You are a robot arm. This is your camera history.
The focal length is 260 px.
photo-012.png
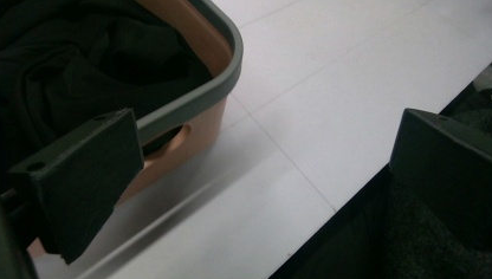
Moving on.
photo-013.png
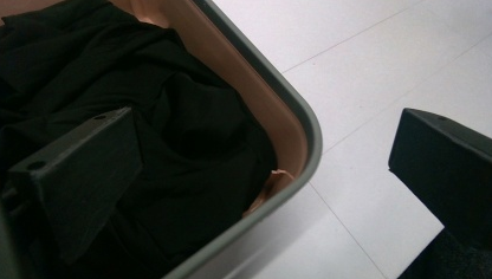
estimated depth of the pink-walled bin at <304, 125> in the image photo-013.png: 14.5 cm
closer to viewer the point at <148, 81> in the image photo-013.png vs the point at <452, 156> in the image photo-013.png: The point at <452, 156> in the image photo-013.png
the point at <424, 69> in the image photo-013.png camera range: 29.3 cm
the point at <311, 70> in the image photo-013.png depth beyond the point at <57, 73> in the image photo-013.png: 7.3 cm
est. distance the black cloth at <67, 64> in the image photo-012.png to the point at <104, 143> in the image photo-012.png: 14.5 cm
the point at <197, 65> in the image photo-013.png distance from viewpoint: 19.9 cm
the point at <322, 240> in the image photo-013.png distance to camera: 19.5 cm
